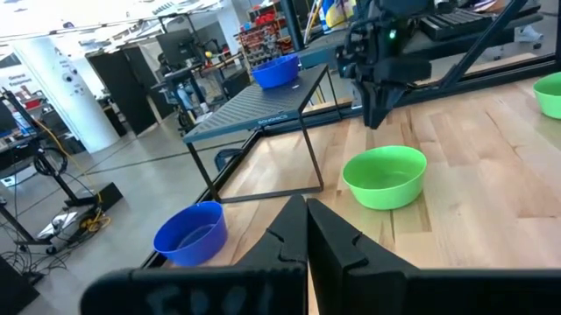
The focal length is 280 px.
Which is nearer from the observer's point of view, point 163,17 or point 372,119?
point 372,119

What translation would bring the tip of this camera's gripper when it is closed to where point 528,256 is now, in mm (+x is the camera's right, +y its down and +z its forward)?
(227, 74, 162)

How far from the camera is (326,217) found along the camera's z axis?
87mm

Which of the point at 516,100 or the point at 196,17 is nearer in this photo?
the point at 516,100

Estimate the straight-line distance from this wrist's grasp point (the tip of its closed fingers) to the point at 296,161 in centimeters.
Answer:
51.0

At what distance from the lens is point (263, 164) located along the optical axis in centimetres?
66.9

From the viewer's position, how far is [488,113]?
512mm

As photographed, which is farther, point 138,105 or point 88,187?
point 138,105

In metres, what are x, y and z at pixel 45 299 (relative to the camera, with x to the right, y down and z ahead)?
(-1.714, 1.008, 2.030)

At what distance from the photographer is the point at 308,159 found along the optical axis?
0.609 m

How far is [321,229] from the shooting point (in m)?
0.080

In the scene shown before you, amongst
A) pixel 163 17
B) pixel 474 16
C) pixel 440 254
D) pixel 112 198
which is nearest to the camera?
pixel 440 254

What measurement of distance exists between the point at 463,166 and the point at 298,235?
0.428 m

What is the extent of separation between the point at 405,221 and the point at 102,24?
5581 millimetres

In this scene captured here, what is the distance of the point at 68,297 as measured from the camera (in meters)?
1.954

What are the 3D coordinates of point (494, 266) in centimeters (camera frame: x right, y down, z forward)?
(20.7, 10.4, 27.4)

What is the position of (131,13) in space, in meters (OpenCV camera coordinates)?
(-2.430, -2.366, 4.529)

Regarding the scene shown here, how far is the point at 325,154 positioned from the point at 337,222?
525 millimetres

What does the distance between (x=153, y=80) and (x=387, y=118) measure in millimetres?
4999

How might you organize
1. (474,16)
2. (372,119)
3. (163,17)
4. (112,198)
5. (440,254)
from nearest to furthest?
(440,254)
(372,119)
(474,16)
(112,198)
(163,17)

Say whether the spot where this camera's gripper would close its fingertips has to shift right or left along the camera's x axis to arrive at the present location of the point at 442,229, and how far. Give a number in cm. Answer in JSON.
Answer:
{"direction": "right", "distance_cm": 17.8}

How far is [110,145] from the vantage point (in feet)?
18.001

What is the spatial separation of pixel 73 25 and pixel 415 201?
5664mm

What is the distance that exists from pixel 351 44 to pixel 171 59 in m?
4.000

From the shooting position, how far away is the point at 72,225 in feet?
8.995

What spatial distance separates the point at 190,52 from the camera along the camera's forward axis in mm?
4035

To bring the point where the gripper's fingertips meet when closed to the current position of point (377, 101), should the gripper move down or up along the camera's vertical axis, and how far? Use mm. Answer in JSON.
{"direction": "up", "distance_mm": 105}
